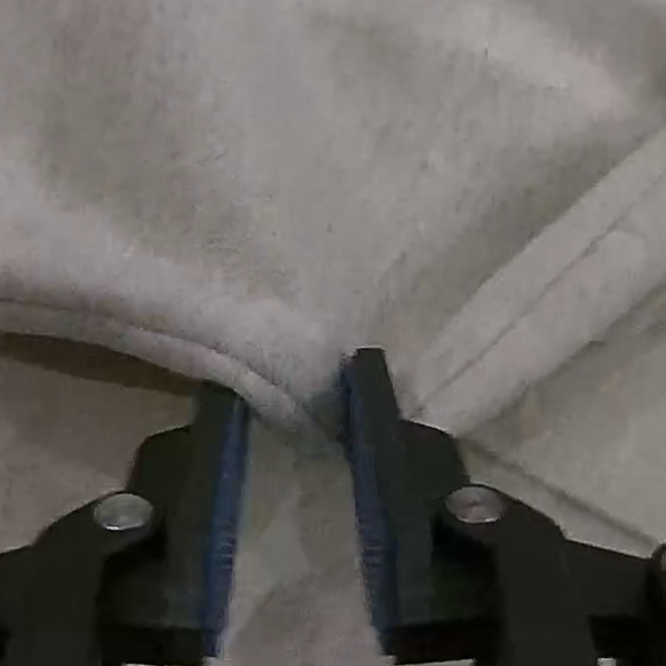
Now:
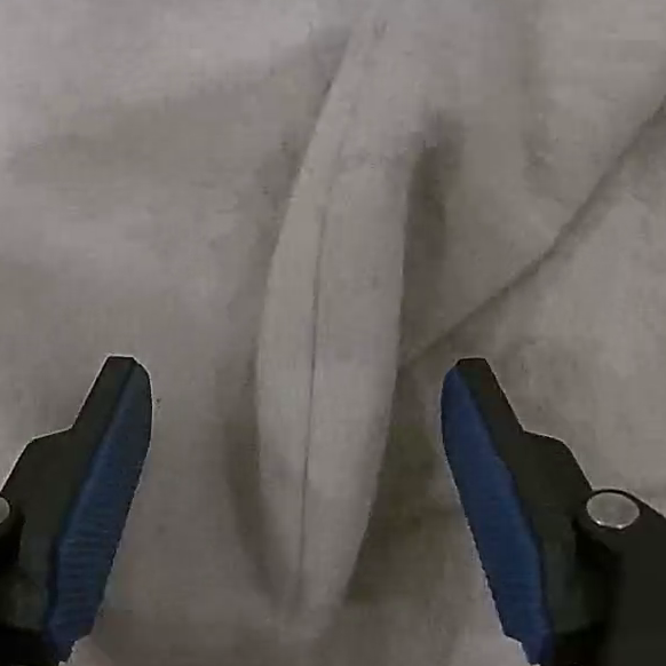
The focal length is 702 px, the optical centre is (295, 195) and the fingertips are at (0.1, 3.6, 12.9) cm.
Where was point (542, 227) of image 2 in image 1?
[644, 321]
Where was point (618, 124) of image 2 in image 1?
out of view
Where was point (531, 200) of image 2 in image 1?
[659, 307]
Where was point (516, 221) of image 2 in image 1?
[646, 313]
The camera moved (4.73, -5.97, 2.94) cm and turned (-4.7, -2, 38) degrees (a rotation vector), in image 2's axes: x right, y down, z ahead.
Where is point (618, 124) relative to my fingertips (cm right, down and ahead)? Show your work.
In image 1: out of view, so can't triangulate
Estimated depth ≈ 15.6 cm
Right of the camera ≈ 7.8 cm
Down from the camera ≈ -1.7 cm
Offset = (right, down, depth) - fingertips = (7.8, -1.7, 15.6) - (0.1, 3.6, 12.9) = (7.7, -5.3, 2.7) cm
Is that point where the fingertips would close? no
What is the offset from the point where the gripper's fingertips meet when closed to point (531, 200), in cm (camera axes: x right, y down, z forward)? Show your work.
In image 1: (659, 307)
Lens distortion: too large to triangulate
Estimated depth ≈ 15.6 cm
Right of the camera ≈ 5.5 cm
Down from the camera ≈ 0.1 cm
Offset = (right, down, depth) - fingertips = (5.5, 0.1, 15.6) - (0.1, 3.6, 12.9) = (5.4, -3.5, 2.7) cm
Is that point where the fingertips would close? no
